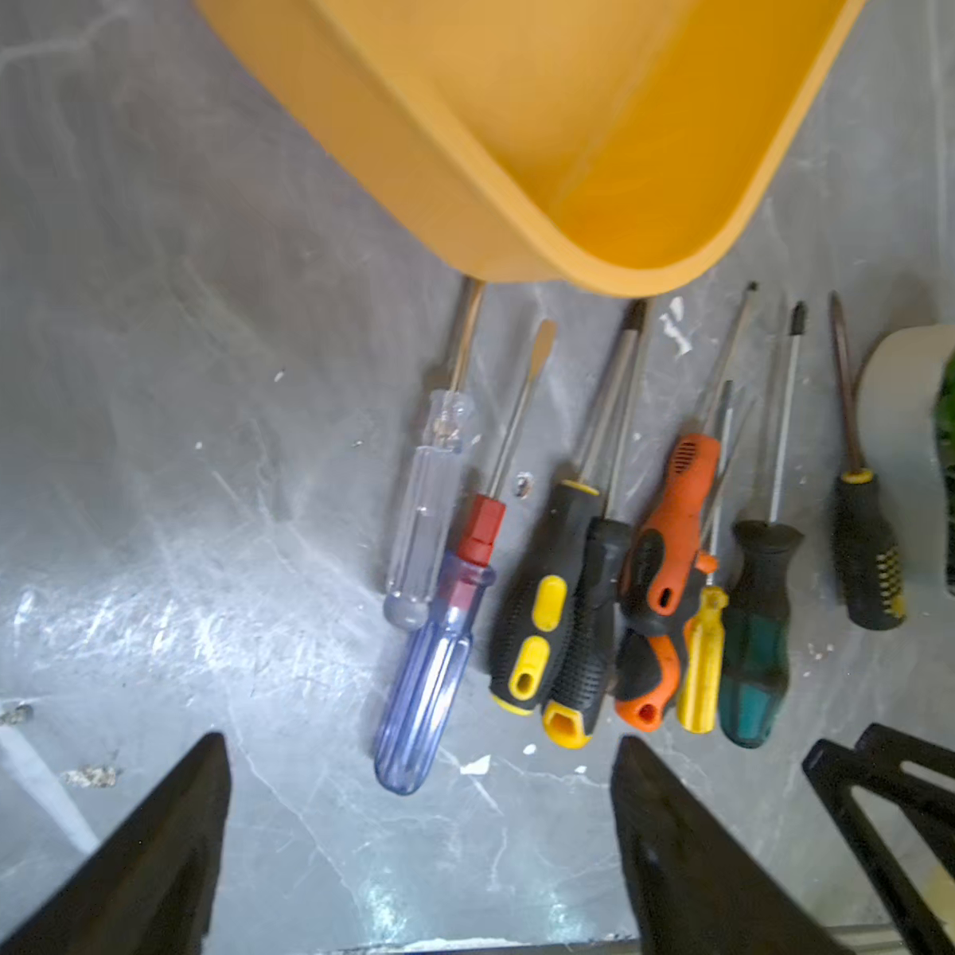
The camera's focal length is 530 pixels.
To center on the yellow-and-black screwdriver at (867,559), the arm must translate right.
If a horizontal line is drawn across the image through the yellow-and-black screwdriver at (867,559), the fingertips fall below it.
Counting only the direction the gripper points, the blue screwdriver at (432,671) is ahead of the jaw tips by 3 inches.
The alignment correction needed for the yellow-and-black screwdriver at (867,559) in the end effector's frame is 10 inches right and 4 inches down.
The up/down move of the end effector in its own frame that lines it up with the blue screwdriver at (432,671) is 2 inches down.
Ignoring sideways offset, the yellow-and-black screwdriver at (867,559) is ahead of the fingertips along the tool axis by 7 inches.
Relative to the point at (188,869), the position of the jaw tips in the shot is higher.
